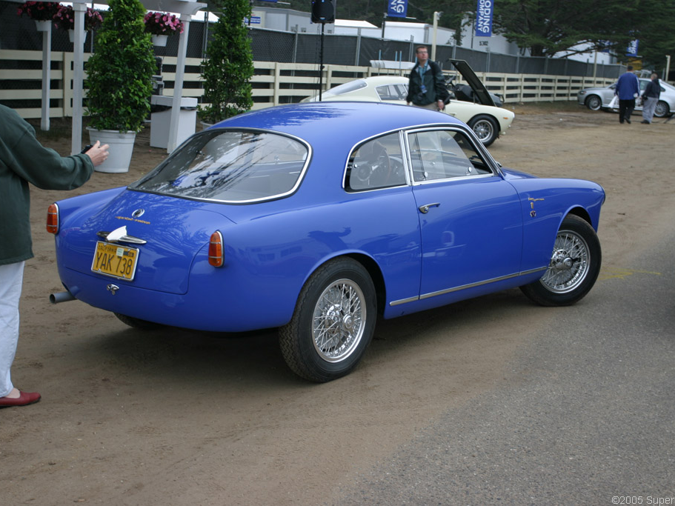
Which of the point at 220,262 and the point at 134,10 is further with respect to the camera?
the point at 134,10

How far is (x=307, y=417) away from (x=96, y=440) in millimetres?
1036

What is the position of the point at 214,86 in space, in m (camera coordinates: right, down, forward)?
(-2.21, -3.00, 14.41)

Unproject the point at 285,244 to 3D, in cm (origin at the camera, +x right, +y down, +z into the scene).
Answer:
(-27, -5, 419)

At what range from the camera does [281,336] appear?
435cm

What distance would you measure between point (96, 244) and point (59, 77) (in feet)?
39.8

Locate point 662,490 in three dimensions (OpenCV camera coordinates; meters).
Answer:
(1.39, 1.02, 3.44)

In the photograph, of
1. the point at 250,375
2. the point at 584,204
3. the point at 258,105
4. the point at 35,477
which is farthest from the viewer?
the point at 258,105

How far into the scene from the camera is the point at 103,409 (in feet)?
13.5

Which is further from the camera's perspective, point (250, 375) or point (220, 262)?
point (250, 375)

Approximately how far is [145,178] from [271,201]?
1.03 metres

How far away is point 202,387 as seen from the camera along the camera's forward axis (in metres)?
4.52

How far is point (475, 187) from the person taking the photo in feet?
17.7

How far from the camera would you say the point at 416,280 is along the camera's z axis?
494 cm

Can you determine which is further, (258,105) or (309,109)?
(258,105)

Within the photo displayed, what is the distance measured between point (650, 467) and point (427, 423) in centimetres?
105

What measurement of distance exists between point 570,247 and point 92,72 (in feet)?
24.5

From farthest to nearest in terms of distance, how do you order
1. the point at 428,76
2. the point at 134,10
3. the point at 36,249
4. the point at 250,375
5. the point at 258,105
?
1. the point at 258,105
2. the point at 428,76
3. the point at 134,10
4. the point at 36,249
5. the point at 250,375

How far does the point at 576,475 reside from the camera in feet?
11.6

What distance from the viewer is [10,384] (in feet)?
13.4

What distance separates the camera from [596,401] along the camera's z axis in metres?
4.38

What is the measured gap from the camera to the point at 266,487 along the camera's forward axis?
11.1 ft

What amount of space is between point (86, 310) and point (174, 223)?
2.05 metres
